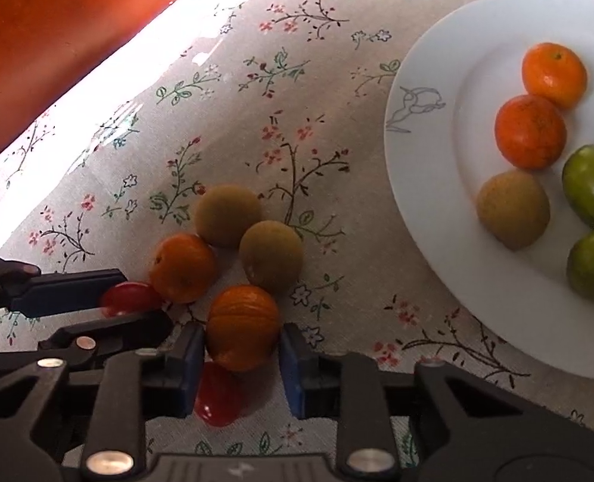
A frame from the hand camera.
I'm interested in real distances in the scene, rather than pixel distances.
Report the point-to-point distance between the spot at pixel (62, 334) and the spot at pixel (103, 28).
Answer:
262 mm
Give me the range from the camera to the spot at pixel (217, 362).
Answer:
150 mm
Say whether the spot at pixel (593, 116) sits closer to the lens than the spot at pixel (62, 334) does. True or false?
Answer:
false
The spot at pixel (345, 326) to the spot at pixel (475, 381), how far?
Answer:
91 mm
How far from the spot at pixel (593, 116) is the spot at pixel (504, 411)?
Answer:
167 mm
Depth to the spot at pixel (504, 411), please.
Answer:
72 mm
